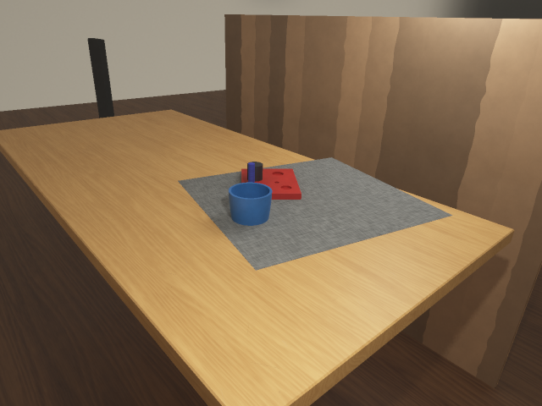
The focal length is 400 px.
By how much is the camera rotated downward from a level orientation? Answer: 25 deg.
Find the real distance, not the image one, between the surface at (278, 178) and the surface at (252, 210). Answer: 216 mm.
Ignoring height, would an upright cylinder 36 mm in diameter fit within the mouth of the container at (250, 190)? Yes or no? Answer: Yes.
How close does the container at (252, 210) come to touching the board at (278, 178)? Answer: 43 mm.
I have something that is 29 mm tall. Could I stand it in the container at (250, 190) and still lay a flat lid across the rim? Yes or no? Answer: Yes.
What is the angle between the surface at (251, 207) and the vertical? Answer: 4 deg.
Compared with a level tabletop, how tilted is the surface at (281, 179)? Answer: 4 deg.
